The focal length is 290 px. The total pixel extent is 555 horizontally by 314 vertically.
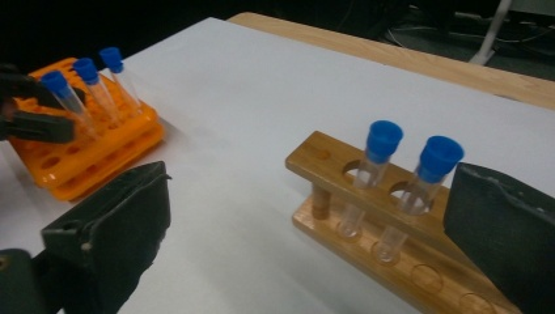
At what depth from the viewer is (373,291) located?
0.20 m

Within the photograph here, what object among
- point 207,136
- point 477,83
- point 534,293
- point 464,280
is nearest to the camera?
point 534,293

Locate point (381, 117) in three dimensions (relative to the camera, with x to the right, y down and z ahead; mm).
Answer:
(122, -46, 330)

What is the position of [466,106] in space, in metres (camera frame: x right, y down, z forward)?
(0.218, -0.058, 0.325)

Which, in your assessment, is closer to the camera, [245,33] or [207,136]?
[207,136]

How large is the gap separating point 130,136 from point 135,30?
0.86 m

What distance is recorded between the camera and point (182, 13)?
113.3 cm

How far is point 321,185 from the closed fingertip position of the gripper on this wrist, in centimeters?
6.6

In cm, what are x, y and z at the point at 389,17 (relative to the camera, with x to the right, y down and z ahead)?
(70.5, -87.3, 177.1)

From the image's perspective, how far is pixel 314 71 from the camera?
0.42 meters

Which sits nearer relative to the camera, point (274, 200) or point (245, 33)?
point (274, 200)

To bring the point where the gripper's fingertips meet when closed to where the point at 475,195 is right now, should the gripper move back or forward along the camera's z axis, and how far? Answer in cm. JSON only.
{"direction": "back", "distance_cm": 3.7}

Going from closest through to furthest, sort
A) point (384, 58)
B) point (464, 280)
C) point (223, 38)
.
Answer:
point (464, 280)
point (384, 58)
point (223, 38)

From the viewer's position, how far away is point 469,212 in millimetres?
78

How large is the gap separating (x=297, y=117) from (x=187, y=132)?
5.38 inches

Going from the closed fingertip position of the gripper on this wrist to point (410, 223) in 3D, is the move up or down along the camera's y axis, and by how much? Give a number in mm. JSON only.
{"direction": "down", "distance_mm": 27}

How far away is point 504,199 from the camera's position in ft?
0.22

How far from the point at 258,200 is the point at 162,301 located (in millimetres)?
111

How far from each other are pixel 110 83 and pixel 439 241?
1.279 feet

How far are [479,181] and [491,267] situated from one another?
0.02m

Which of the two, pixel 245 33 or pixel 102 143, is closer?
pixel 102 143

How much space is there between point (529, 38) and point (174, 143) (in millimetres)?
2000

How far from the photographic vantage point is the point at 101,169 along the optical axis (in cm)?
29.0

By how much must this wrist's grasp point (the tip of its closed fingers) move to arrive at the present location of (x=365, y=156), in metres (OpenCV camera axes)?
(0.039, -0.007, 0.041)

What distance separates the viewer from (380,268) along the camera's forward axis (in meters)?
0.20

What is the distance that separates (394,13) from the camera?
181.9 centimetres

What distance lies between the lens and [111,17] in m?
0.90
